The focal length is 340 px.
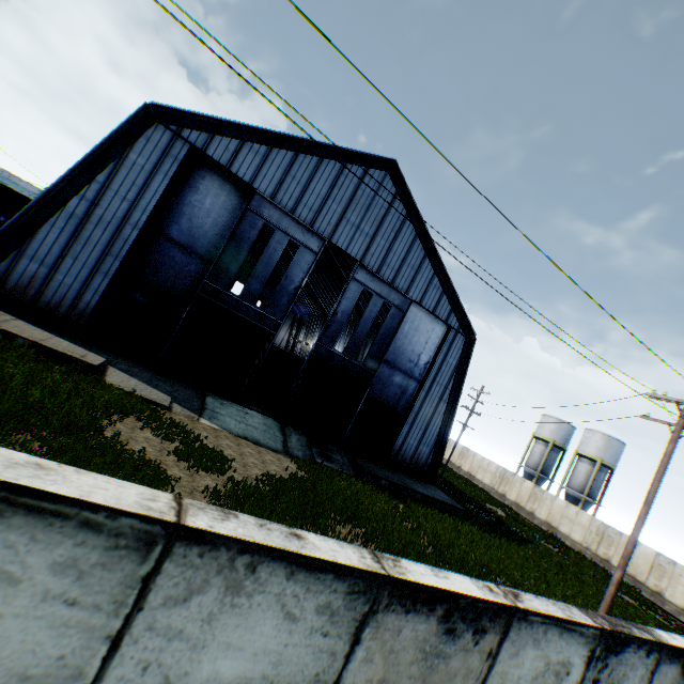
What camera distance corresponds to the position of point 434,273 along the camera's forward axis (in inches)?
909

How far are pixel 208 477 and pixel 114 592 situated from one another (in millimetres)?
10262

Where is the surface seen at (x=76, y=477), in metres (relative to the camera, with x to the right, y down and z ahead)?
(-1.09, 0.56, 1.41)

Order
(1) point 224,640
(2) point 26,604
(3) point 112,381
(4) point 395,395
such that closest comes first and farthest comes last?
(2) point 26,604, (1) point 224,640, (3) point 112,381, (4) point 395,395

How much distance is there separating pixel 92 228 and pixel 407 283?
17.1 metres

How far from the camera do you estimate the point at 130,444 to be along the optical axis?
10.2 metres

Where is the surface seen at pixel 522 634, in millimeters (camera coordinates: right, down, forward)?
(1301, 2112, 2471)

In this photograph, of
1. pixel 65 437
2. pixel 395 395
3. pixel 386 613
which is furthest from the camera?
pixel 395 395

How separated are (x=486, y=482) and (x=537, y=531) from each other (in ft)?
43.6

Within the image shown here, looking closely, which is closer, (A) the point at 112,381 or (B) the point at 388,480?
(A) the point at 112,381

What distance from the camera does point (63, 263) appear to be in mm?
15250

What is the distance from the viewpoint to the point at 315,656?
1799 millimetres

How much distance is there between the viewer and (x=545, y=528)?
3506cm

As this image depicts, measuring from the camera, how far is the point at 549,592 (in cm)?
1555

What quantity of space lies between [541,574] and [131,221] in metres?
26.6

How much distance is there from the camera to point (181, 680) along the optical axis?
153cm

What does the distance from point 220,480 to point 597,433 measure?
45.5 meters

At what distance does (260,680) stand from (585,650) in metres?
2.81

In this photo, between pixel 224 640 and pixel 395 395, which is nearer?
pixel 224 640

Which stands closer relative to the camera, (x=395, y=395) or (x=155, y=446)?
(x=155, y=446)

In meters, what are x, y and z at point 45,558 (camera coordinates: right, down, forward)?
(-1.11, 0.81, 1.28)

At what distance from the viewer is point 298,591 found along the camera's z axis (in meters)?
1.71

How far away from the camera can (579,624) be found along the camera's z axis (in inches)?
108
